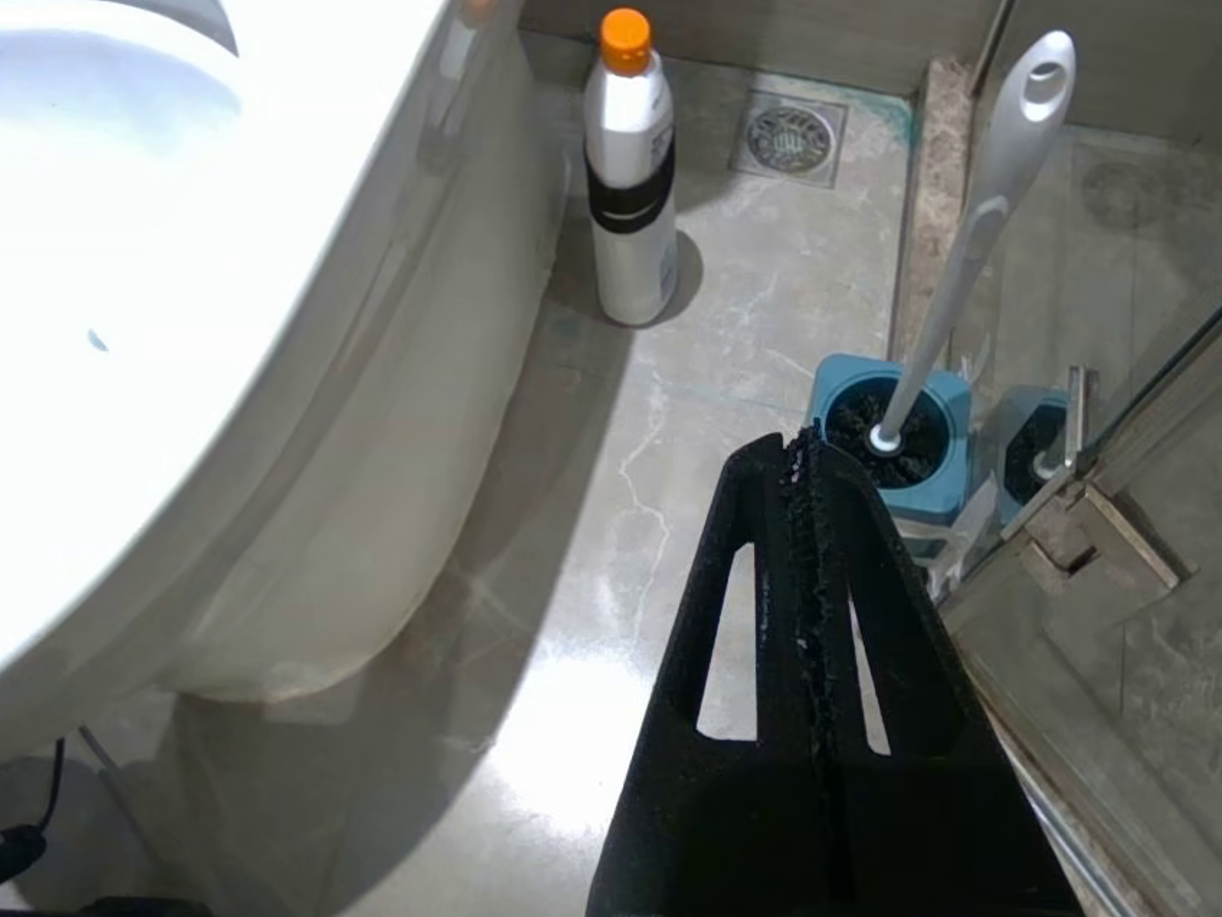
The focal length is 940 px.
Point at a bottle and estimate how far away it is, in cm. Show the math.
Pixel: (628, 167)
Edge pixels: (586, 169), (676, 165)
Apparent size = √((676 - 586)² + (169 - 165)²) = 90 px
Actual size ≈ 6.4 cm
Distance from the camera = focal length × actual size / apparent size = 940 × 6.4 / 90 = 66.8 cm
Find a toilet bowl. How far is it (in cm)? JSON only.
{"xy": [62, 279], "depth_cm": 49.7}
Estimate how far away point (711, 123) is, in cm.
91.7
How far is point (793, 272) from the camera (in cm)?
84.0
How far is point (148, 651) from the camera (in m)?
0.386
